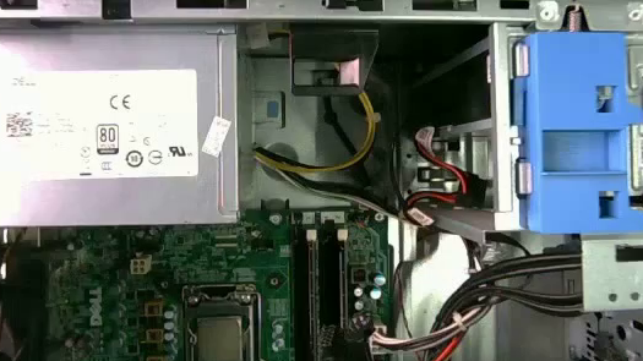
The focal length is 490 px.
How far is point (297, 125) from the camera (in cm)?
35.0
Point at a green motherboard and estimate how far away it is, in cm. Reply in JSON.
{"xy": [163, 313], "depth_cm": 33.0}
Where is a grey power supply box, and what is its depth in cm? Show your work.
Pixel: (78, 126)
Edges: (78, 28), (80, 224)
Size in the image = √((80 - 78)² + (224 - 28)²) = 196 px
Real size ≈ 7.8 cm
Depth = focal length × real size / size in the image = 490 × 7.8 / 196 = 19.5 cm
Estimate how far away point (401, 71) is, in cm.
35.0
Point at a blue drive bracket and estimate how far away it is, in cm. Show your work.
Pixel: (575, 114)
Edges: (576, 33), (581, 233)
Size in the image = √((581 - 576)² + (233 - 33)²) = 200 px
Real size ≈ 8.1 cm
Depth = focal length × real size / size in the image = 490 × 8.1 / 200 = 19.8 cm
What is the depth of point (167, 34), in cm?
19.3
